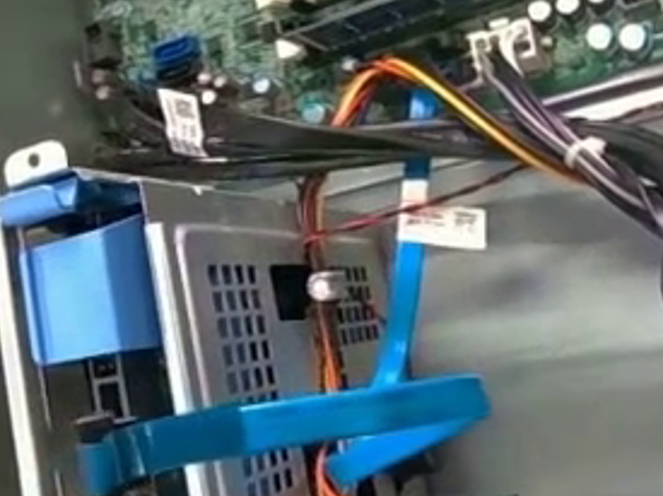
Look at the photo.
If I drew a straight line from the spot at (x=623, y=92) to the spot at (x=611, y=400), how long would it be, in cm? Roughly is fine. 10 cm.
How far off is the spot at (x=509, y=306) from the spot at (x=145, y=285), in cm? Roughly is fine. 16 cm.
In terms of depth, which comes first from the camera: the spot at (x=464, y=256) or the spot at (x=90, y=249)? The spot at (x=90, y=249).
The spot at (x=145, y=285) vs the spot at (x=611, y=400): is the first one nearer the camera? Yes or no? Yes.
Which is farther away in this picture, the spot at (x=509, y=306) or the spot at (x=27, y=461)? The spot at (x=509, y=306).
